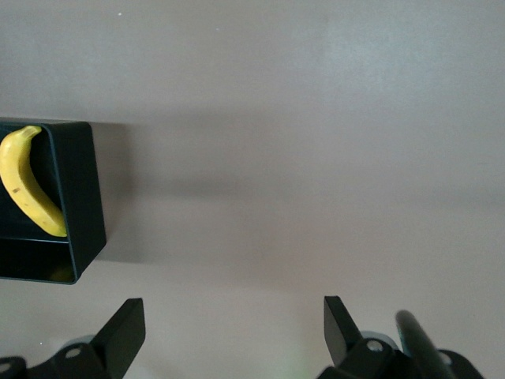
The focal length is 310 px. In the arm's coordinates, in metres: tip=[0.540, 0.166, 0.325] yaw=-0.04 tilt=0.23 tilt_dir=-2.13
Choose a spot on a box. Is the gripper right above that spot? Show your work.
Box: pixel (79, 197)
Where the gripper would land: (270, 162)
Error right in the image ≈ -0.282 m
Error up in the image ≈ -0.042 m
Image right, in the arm's axes = (cos(yaw), sin(yaw)) = (cos(-0.04), sin(-0.04)) = (0.999, -0.040)
Image up, in the arm's axes = (-sin(yaw), cos(yaw)) = (0.040, 0.999)
Move = error right × image right + error up × image up = -0.282 × (0.999, -0.040) + (-0.042) × (0.040, 0.999) = (-0.283, -0.031) m
New position = tip + move = (0.540, 0.166) + (-0.283, -0.031) = (0.257, 0.135) m
Length of the move = √((-0.283)² + (-0.031)²) = 0.285 m
Lined up (within 0.02 m)? 0.285 ≥ 0.02, so no
